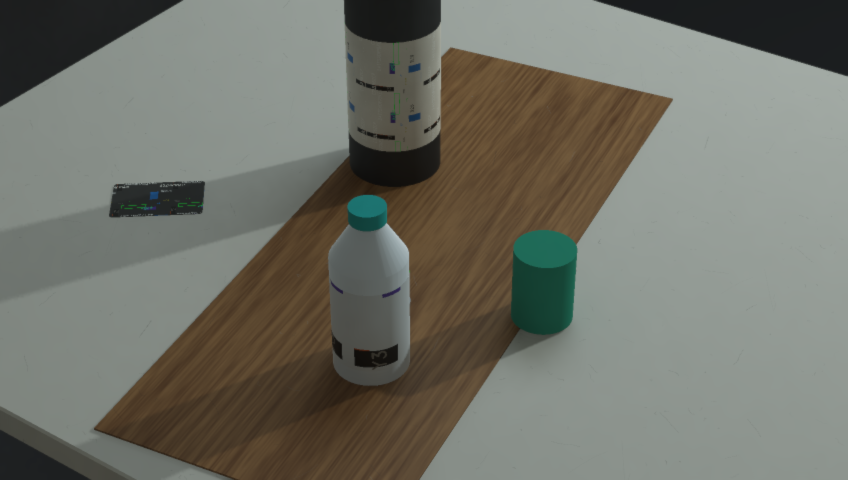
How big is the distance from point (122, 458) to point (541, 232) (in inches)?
15.21

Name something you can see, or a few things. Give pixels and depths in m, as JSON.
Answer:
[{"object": "card", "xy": [157, 199], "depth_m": 1.467}, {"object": "cylinder", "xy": [543, 282], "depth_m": 1.272}]

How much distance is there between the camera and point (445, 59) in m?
1.675

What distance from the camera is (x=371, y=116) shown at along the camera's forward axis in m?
1.439

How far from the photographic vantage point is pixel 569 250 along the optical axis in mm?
1282

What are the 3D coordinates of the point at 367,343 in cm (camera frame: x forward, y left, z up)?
(122.7, 4.4, -8.1)

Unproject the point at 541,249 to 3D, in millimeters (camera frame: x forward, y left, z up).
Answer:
(1283, -96, -8)

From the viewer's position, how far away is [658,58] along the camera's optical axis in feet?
5.512

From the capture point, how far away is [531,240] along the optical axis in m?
1.293

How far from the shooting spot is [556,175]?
58.88 inches

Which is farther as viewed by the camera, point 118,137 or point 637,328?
point 118,137

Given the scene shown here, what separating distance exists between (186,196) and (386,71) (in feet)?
0.750

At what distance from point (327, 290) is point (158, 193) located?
22.4 cm

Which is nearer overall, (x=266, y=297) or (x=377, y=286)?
(x=377, y=286)

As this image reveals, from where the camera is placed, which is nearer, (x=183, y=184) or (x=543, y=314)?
(x=543, y=314)

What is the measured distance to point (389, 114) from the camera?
143.3 cm

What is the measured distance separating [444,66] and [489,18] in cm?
12.2

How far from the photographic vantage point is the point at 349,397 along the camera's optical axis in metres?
1.242
